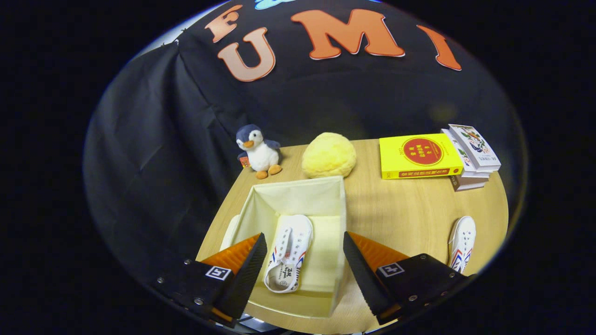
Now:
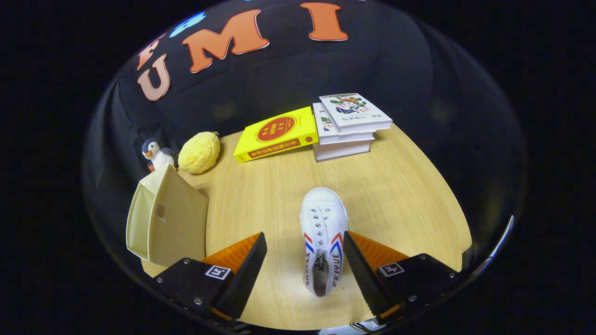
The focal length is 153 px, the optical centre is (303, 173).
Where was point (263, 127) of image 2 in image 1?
[406, 145]
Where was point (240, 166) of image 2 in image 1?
[383, 183]
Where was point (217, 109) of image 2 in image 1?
[338, 108]
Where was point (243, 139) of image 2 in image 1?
[385, 153]
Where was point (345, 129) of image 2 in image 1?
[480, 168]
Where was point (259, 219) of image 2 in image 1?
[419, 245]
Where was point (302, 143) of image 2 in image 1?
[449, 173]
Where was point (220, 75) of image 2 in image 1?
[347, 72]
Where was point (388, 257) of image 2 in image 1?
on the gripper
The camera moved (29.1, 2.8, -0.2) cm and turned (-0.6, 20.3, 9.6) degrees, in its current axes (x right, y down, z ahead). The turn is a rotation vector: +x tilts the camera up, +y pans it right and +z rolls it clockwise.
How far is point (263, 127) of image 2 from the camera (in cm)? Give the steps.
Match in image 1: (406, 145)
Lens distortion: too large to triangulate
Depth ≈ 50.2 cm
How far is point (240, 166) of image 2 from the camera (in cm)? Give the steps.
Match in image 1: (383, 183)
Lens distortion: too large to triangulate
Depth ≈ 46.5 cm
